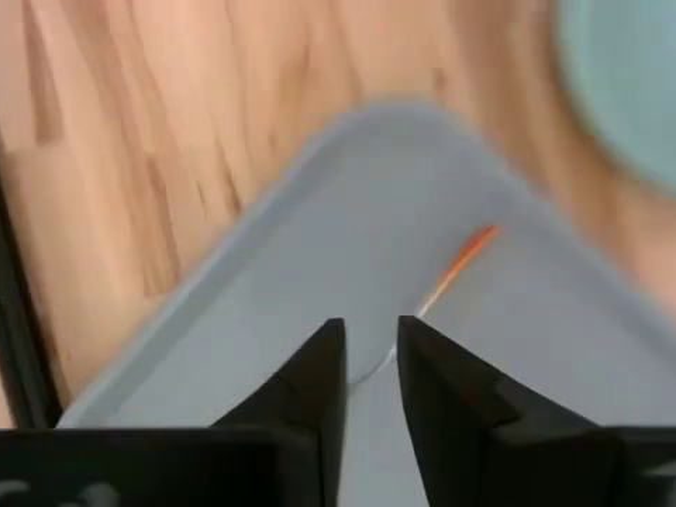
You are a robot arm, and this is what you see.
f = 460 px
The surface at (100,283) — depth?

0.295 m

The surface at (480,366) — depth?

0.079 m

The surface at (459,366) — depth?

0.078 m

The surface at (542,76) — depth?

0.311 m

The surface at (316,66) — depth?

0.304 m

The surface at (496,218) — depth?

0.305 m

